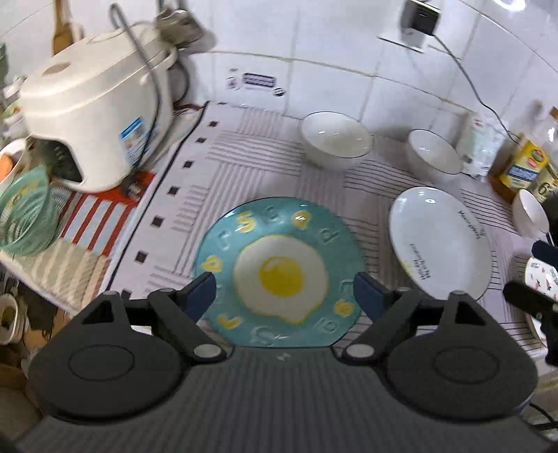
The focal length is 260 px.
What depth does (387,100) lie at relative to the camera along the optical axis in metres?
0.441

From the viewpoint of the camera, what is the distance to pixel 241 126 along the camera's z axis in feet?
1.539

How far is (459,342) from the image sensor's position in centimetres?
5.4

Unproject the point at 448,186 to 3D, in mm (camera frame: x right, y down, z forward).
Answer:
(334, -57, 439)

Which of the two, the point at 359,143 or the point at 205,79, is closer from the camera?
the point at 359,143

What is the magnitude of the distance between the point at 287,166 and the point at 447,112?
1.156 ft

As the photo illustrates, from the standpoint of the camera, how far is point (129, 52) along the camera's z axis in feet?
0.811

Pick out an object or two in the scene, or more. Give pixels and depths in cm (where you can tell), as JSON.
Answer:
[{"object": "green glass bowl", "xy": [24, 216]}, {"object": "white rice cooker", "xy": [101, 105], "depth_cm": 24.2}]

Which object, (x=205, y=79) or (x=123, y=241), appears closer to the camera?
(x=123, y=241)

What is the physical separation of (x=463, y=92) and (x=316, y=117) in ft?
1.006

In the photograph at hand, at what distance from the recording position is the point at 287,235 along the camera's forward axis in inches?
13.25

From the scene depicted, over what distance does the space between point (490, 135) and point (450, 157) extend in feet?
0.385

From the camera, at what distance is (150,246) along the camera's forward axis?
317 millimetres

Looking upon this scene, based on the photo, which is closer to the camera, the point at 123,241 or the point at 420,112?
the point at 123,241

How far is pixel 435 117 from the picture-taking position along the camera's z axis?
441 mm

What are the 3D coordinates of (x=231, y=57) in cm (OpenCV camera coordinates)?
(-9.1, -29.6, 42.1)

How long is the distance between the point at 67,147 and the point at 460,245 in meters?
0.590

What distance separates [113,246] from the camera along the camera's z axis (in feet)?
1.020
